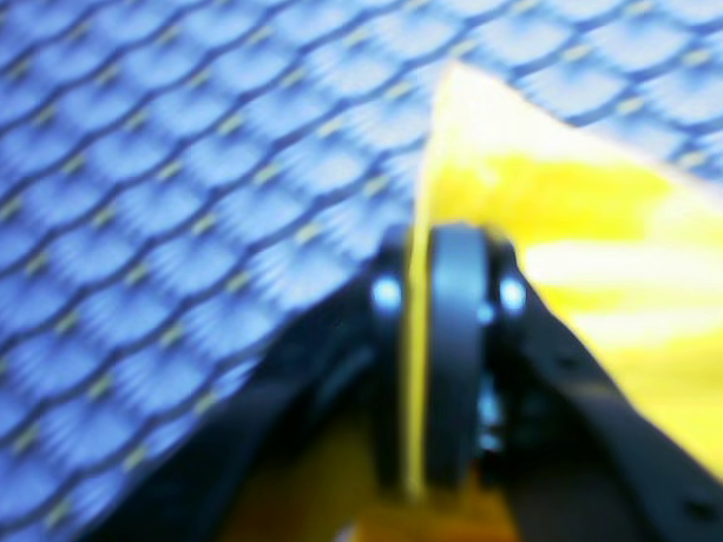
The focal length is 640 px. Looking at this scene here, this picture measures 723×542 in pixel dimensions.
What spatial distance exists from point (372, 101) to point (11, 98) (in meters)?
0.147

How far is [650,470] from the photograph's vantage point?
2.48 inches

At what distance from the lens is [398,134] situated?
22.0 cm

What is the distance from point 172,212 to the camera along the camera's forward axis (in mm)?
232

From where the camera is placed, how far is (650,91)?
7.98 inches

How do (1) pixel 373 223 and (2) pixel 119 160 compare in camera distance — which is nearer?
(1) pixel 373 223

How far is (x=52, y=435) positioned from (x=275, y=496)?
0.167 metres

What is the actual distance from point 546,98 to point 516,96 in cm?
1.0

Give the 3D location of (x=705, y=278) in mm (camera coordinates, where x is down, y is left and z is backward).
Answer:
(2, -93, -164)

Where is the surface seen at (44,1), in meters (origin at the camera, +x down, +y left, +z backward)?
(-0.111, 0.130, -0.287)

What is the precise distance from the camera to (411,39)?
0.234 meters

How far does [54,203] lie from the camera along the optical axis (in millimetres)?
246

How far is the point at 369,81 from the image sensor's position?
0.232 metres

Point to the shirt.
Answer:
[670,363]

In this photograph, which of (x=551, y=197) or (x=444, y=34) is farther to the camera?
(x=444, y=34)

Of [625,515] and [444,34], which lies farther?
[444,34]

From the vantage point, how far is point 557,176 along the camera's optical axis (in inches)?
7.68

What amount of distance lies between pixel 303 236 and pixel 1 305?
0.358 feet
